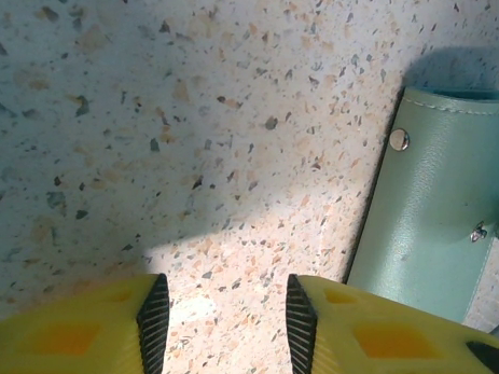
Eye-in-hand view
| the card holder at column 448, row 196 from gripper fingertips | 0.083 m |
